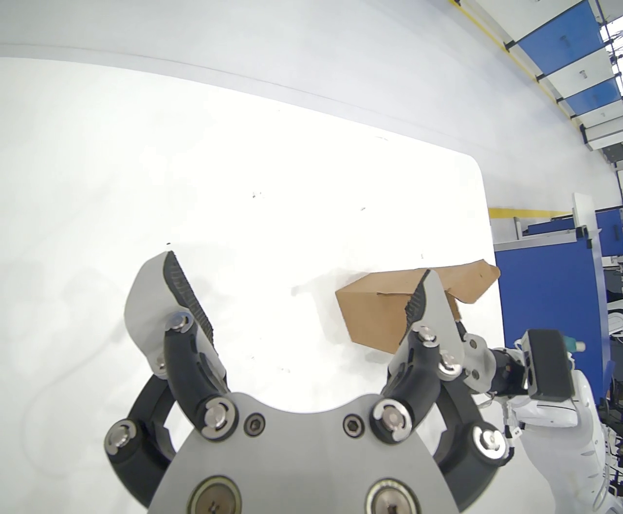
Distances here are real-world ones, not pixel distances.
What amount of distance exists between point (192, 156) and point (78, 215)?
0.406ft

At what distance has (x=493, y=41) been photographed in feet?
8.989

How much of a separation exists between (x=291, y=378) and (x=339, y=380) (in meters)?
0.076

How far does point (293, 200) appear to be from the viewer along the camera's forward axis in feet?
1.027

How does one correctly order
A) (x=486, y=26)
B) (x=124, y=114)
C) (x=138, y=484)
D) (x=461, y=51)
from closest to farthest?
1. (x=138, y=484)
2. (x=124, y=114)
3. (x=461, y=51)
4. (x=486, y=26)

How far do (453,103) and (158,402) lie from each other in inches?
109.05

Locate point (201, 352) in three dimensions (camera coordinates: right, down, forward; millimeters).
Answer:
(-36, 31, 80)

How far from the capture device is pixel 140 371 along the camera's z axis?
21.6cm

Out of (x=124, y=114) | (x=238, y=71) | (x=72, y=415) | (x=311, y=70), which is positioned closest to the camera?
(x=72, y=415)

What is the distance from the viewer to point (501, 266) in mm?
989

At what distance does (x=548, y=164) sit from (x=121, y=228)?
4944 mm

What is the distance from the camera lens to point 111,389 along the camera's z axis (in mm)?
203

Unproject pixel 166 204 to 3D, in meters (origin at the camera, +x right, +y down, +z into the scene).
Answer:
(-0.142, -0.061, 0.239)

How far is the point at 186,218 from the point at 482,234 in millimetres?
641

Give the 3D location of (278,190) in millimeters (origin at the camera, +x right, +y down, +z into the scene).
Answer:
(-32, -95, 304)

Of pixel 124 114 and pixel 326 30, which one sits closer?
pixel 124 114

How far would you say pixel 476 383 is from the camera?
0.900ft

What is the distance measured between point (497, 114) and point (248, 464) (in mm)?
3661

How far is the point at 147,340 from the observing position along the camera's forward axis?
79mm

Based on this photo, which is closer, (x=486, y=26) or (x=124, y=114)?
(x=124, y=114)

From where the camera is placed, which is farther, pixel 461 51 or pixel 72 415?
pixel 461 51

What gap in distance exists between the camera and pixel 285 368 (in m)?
0.286

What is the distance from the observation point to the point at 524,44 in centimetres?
285.8
